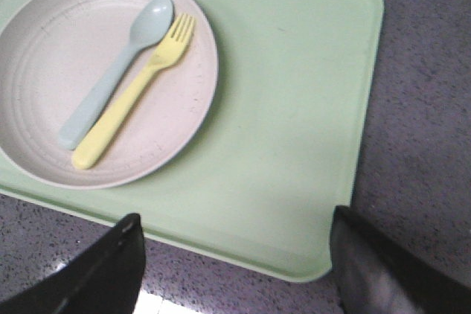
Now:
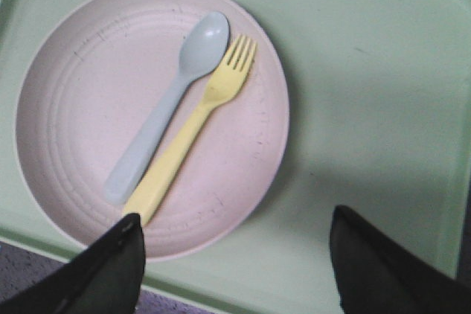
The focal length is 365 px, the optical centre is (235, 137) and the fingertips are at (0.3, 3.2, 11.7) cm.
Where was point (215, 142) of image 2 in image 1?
[158, 99]
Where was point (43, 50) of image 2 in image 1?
[12, 24]
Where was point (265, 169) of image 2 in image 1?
[197, 117]
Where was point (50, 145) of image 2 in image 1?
[13, 102]
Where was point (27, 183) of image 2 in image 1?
out of view
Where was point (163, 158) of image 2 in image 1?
[111, 110]
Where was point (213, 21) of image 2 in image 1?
[160, 2]
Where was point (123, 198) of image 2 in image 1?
[73, 145]
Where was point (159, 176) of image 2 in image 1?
[107, 124]
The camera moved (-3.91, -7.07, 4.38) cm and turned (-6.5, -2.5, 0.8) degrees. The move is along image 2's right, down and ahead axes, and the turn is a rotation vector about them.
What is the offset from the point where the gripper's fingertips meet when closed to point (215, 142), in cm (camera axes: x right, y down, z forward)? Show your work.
Match in image 1: (158, 99)
Lens distortion: small
Without the rotation = (158, 99) rotated by (6.5, 2.5, -0.8) degrees = (172, 58)
Parallax in y = 58 - 142 = -84 px
Pixels from centre = 58 - 137 = -79 px
Depth = (focal length × move down - pixels from centre × move ahead) / parallax = (365 × (-7.07) - (-79) × 4.38) / (-84) = (-2580.55 - (-346.02)) / (-84) = -2234.53 / (-84) = 26.6 cm
Right of the camera = (x - centre x) × depth / focal length = (215 - 235) × 26.6 / 365 = -1.5 cm
Down from the camera = (y - centre y) × depth / focal length = (142 - 137) × 26.6 / 365 = 0.4 cm
From the fingertips = (right, down, depth) - fingertips = (-1.5, 0.4, 26.6) - (0.3, 3.2, 11.7) = (-1.8, -2.8, 14.9) cm
Between the fingers? no
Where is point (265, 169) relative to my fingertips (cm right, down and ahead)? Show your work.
Match in image 1: (197, 117)
Lens distortion: small
Without the rotation = (197, 117) rotated by (6.5, 2.5, -0.8) degrees = (212, 76)
Parallax in y = 76 - 169 = -93 px
Pixels from centre = 76 - 137 = -61 px
Depth = (focal length × move down - pixels from centre × move ahead) / parallax = (365 × (-7.07) - (-61) × 4.38) / (-93) = (-2580.55 - (-267.18)) / (-93) = -2313.37 / (-93) = 24.9 cm
Right of the camera = (x - centre x) × depth / focal length = (265 - 235) × 24.9 / 365 = 2.0 cm
Down from the camera = (y - centre y) × depth / focal length = (169 - 137) × 24.9 / 365 = 2.2 cm
From the fingertips = (right, down, depth) - fingertips = (2.0, 2.2, 24.9) - (0.3, 3.2, 11.7) = (1.7, -1.0, 13.2) cm
Between the fingers? no
